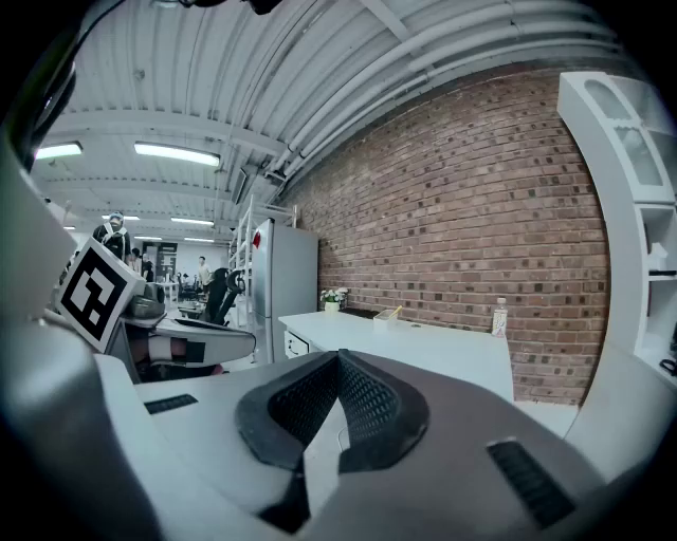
Tell me the distance from the viewpoint to the spot at pixel [324, 329]. 84cm
Guess how far the spot at pixel [319, 227] is from the lens. 172cm
From the camera's point of view, is the spot at pixel [308, 282] or the spot at pixel [366, 229] farther away? the spot at pixel [308, 282]
Is the spot at pixel [314, 125] farther from the camera than the spot at pixel [219, 273], or is it the other way around? the spot at pixel [219, 273]
Say the depth of the spot at pixel [269, 247]. 127cm
The spot at pixel [319, 227] is how far from the spot at pixel [269, 247]? 66cm
